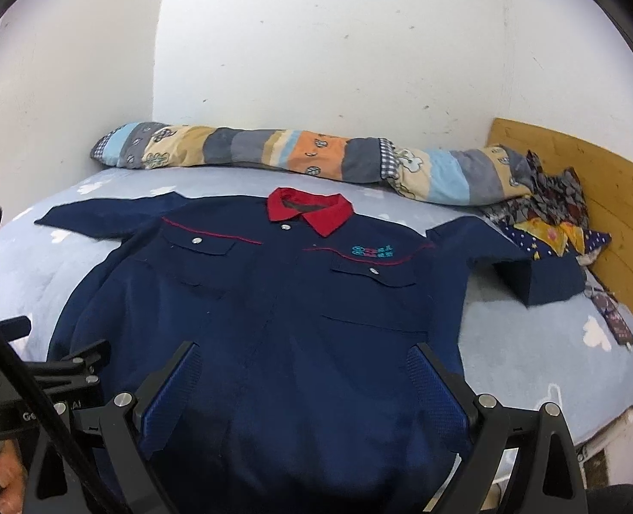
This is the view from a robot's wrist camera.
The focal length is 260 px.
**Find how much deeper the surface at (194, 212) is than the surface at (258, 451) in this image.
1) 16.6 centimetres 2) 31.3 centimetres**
2)

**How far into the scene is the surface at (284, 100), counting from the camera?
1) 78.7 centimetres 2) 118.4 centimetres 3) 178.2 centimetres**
2)

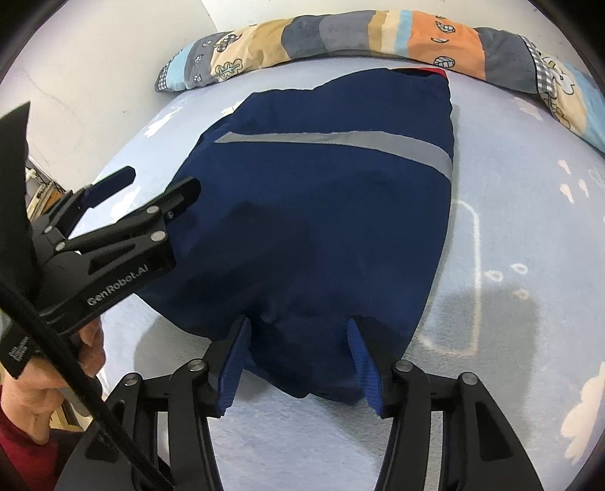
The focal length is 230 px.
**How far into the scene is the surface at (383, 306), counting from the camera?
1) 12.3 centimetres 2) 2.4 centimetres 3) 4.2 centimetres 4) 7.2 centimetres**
1)

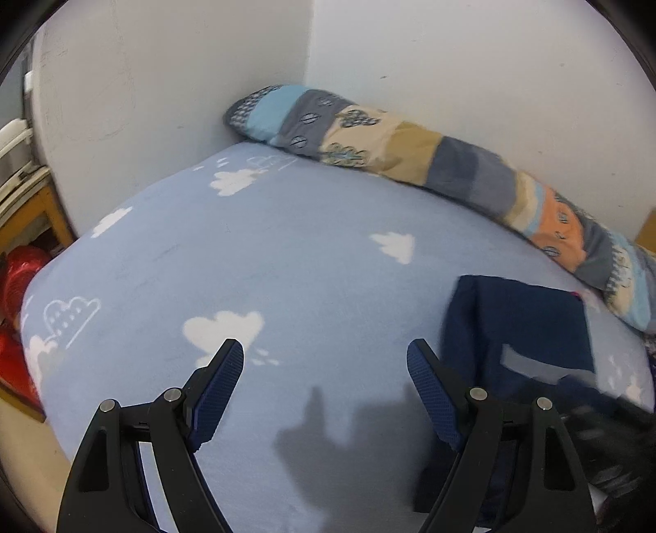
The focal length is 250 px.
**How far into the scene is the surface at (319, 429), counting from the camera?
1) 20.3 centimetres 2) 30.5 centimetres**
1)

